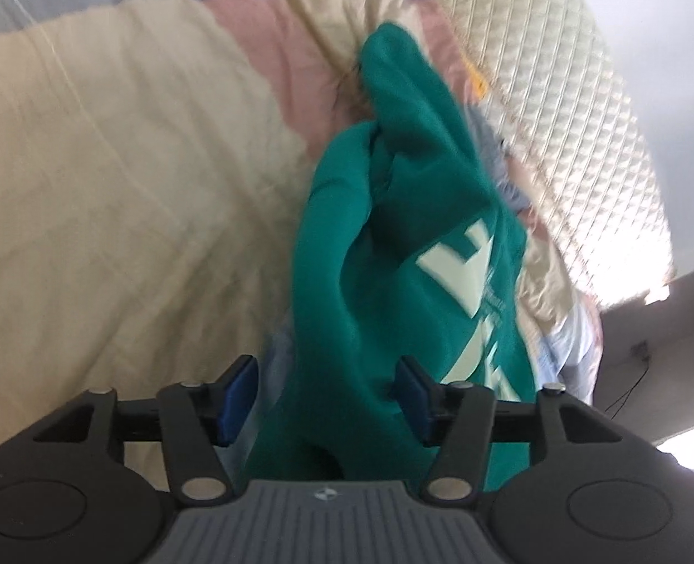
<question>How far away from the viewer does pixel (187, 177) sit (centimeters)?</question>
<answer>~25.3 cm</answer>
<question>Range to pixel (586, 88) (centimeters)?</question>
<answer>~92.8 cm</answer>
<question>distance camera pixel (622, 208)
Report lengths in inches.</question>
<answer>~44.1 in</answer>
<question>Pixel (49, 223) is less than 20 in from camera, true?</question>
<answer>Yep</answer>
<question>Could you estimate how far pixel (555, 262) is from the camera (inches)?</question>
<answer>~35.1 in</answer>
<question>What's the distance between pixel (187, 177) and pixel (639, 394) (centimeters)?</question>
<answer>~189.8 cm</answer>
